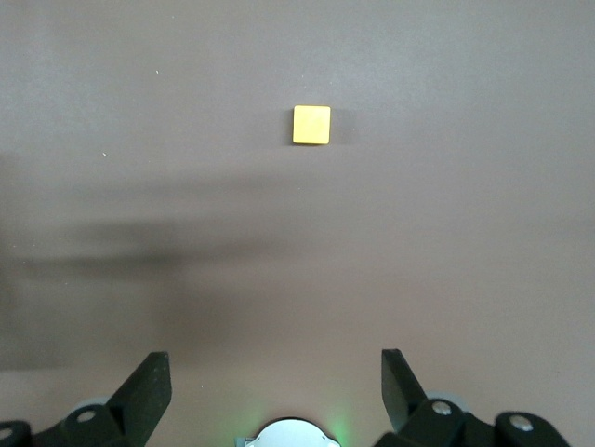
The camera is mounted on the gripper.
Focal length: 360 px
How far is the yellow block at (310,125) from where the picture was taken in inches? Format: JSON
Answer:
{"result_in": 19.3}
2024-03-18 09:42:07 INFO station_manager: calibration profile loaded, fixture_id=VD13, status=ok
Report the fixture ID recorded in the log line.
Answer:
The fixture ID in the log line is VD13.
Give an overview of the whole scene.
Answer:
A small yellow cube sits by itself on a plain grayish-brown surface, above the center of the image. Two black gripper fingers reach in from the bottom corners, with a rounded white part and a faint green glow between them. Soft shadows fall across the left side.
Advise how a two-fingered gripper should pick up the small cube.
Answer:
Center the open fingers over the cube, lower them on either side of it, and close gently on two opposite faces.
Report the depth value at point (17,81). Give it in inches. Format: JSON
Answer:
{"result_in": 20.6}
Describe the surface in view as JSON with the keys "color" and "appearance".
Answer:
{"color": "grayish brown", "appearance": "plain and smooth, with soft shadows and a few tiny specks"}
